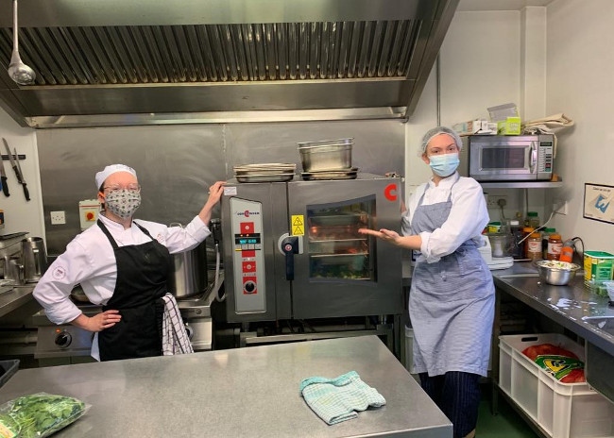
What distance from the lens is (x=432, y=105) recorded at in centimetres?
314

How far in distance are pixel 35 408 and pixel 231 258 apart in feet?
4.32

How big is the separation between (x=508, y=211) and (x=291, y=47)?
1894 mm

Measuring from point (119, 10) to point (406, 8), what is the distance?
4.93ft

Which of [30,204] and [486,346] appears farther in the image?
[30,204]

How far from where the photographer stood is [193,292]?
8.04 ft

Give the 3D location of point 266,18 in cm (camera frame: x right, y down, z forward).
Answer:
(-21, -106, 242)

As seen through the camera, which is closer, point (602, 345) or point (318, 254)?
point (602, 345)

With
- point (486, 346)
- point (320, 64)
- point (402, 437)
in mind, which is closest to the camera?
point (402, 437)

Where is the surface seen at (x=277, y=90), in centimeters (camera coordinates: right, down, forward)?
(-19, -82, 288)

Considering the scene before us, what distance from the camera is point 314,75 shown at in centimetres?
287

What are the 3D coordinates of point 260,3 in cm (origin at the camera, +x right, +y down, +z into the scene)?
(-24, -112, 236)

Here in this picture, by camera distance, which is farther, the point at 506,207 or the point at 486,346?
the point at 506,207

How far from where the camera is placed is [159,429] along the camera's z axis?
1109 mm

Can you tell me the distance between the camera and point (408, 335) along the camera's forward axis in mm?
2777

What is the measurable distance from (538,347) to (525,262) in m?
0.63

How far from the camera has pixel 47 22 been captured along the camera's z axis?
2.36m

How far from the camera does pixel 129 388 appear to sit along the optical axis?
1.32 m

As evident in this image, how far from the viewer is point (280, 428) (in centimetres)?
110

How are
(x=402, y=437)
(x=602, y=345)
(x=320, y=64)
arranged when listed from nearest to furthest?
(x=402, y=437) → (x=602, y=345) → (x=320, y=64)

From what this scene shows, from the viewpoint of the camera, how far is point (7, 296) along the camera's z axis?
7.96 ft

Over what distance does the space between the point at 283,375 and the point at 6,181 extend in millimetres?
2614
